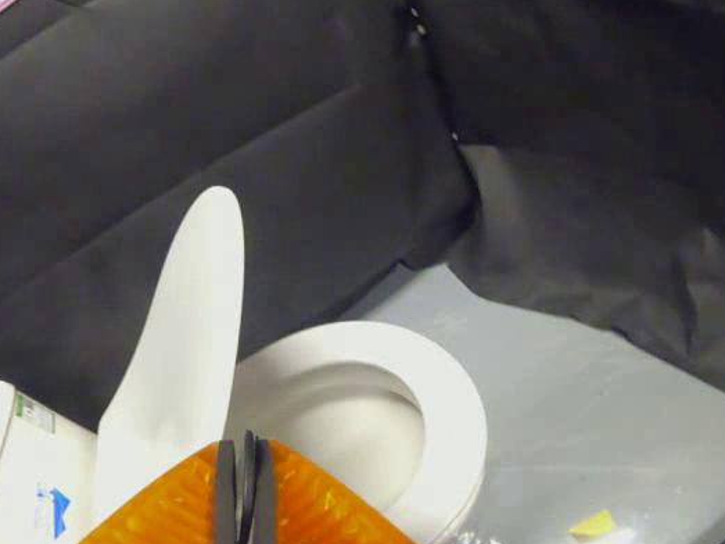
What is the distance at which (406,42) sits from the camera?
2.440ft

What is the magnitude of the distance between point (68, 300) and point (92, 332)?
0.10m

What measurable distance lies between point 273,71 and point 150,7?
0.769 ft

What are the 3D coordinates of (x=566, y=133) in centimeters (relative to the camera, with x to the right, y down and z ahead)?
(36.7, -26.3, 70.0)

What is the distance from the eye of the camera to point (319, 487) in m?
0.11

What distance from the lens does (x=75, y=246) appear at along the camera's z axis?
0.66m

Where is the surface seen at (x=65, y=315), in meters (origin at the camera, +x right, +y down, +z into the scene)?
(-0.547, 0.097, 0.714)

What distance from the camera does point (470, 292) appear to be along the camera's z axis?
0.99 meters

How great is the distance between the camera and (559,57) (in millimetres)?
590

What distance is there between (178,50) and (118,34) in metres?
0.10

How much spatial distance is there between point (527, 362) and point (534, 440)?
17.7 cm

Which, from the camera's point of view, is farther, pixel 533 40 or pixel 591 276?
pixel 591 276

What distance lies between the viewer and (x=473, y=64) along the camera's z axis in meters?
0.73

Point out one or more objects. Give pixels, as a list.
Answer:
- toilet lid [185,333]

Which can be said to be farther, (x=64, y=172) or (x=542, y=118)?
(x=542, y=118)

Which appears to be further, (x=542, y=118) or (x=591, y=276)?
(x=591, y=276)

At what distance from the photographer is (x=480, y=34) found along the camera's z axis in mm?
664

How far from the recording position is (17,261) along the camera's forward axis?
2.038 feet
